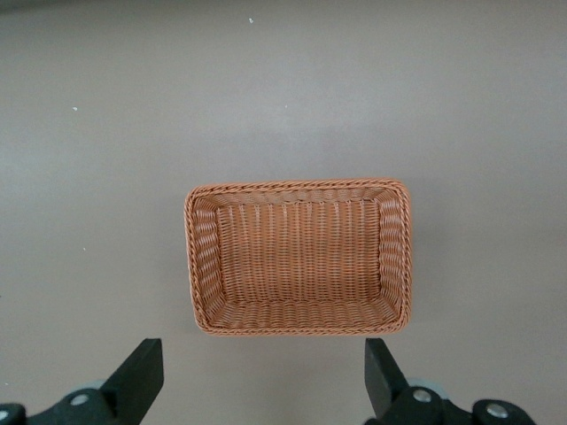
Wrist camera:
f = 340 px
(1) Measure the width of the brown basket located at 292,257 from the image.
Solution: 23.7 cm
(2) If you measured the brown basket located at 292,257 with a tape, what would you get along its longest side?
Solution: 33.6 cm
